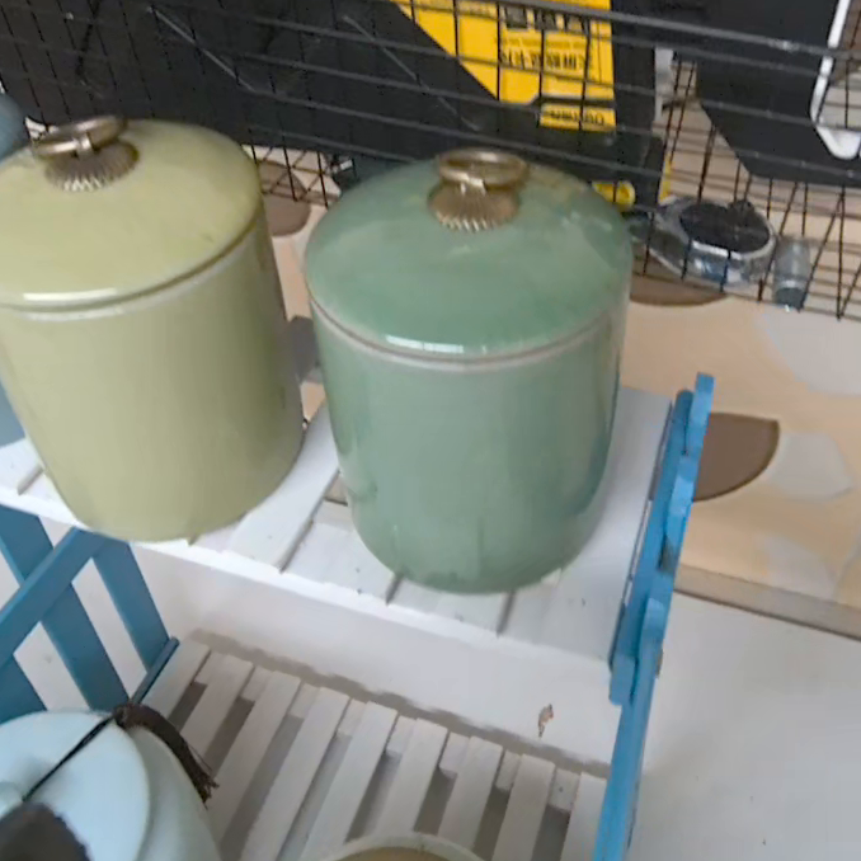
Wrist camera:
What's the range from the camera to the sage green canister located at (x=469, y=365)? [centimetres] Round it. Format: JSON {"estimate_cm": 19}
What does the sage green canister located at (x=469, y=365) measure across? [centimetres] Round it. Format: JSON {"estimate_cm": 7}
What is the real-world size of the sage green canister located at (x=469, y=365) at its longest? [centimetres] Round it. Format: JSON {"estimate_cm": 11}
